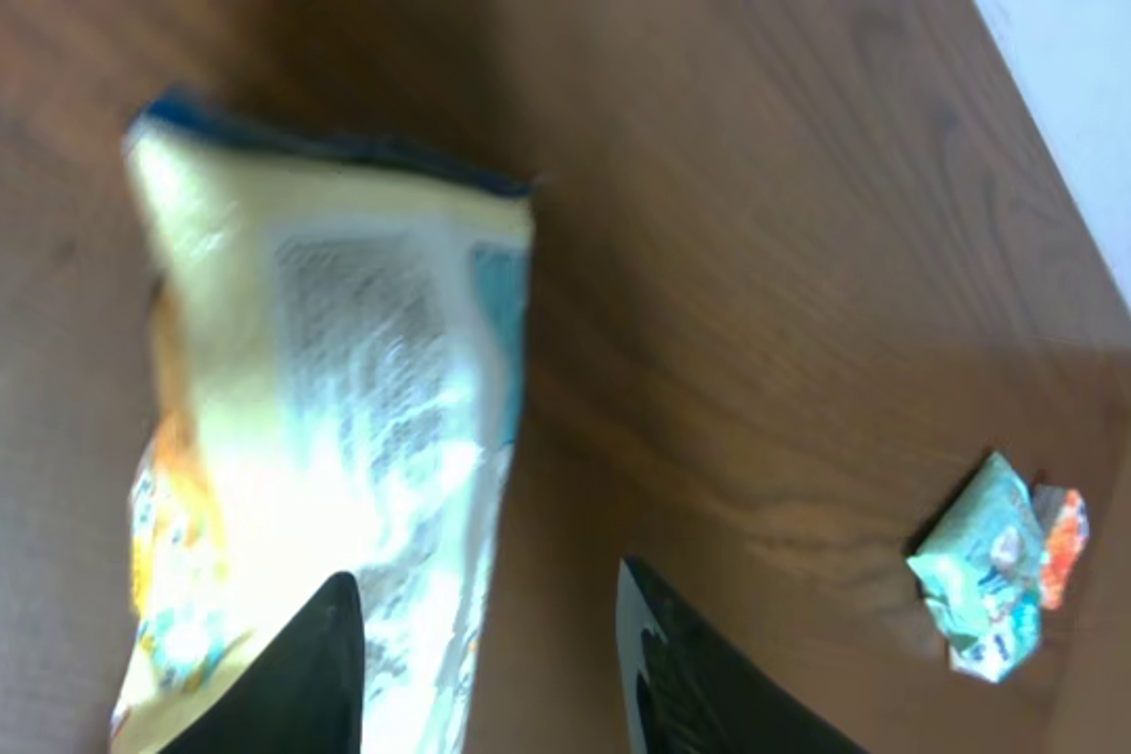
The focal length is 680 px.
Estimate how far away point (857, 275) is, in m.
0.36
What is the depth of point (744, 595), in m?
0.33
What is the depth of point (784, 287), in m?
0.32
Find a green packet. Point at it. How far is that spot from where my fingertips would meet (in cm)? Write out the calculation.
Where the fingertips would meet: pixel (468, 624), depth ~ 9.5 cm
Green packet: pixel (981, 553), depth ~ 41.2 cm
Ahead = object depth - fingertip depth = 41.2 - 9.5 = 31.7 cm
Right of the fingertips ~ 31.3 cm
Down from the fingertips ~ 7.5 cm
Straight-line distance = sqrt(ahead**2 + right**2 + down**2) = sqrt(31.7**2 + 31.3**2 + 7.5**2) = 45.2 cm
